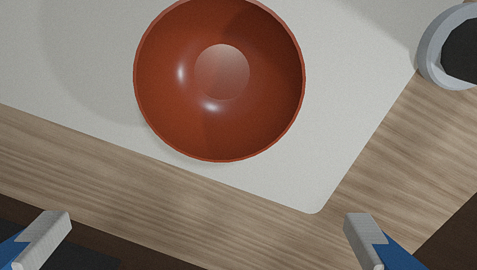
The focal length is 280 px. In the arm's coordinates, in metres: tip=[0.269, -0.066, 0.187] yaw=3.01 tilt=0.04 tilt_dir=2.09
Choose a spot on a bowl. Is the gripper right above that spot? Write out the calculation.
Bowl: pixel (219, 78)
Where the gripper would land: (223, 76)
Offset right in the image ≈ -0.005 m
Offset up in the image ≈ -0.003 m
Image right, in the arm's axes = (cos(yaw), sin(yaw)) = (cos(3.01), sin(3.01)) = (-0.991, 0.131)
Image up, in the arm's axes = (-sin(yaw), cos(yaw)) = (-0.131, -0.991)
Move = offset right * image right + offset up * image up = -0.005 * (-0.991, 0.131) + (-0.003) * (-0.131, -0.991) = (0.005, 0.002) m
Goal = tip + move = (0.269, -0.066) + (0.005, 0.002) = (0.274, -0.064) m
Distance to move = sqrt(0.005^2 + 0.002^2) = 0.005 m
Lined up (within 0.02 m)? 0.005 < 0.02, so yes
